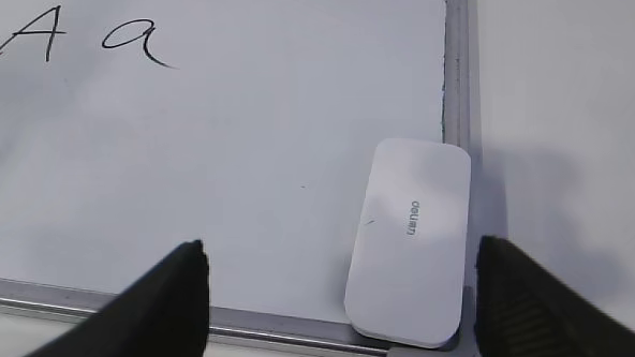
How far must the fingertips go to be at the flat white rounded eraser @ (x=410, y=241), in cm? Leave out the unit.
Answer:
18.1
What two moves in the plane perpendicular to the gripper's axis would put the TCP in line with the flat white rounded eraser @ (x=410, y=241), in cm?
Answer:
4.2 to the right, then 9.1 down
